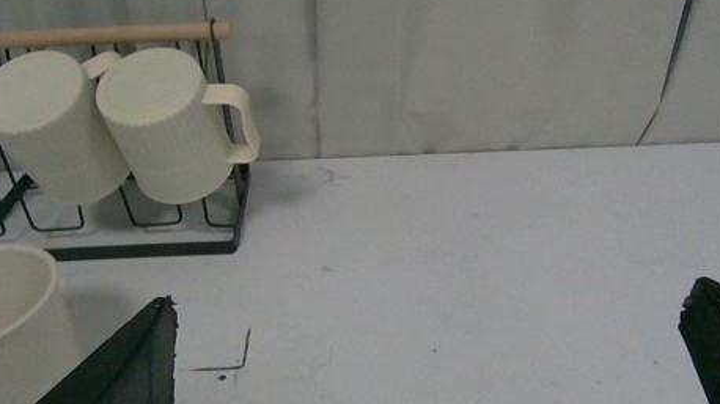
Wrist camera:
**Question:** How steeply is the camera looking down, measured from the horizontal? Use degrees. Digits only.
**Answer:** 35

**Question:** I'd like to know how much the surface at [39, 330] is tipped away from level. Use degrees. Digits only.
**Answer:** 88

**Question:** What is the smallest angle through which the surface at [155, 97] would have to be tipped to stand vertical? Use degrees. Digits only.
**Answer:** 62

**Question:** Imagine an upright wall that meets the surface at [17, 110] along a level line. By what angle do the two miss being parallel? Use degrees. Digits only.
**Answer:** 61

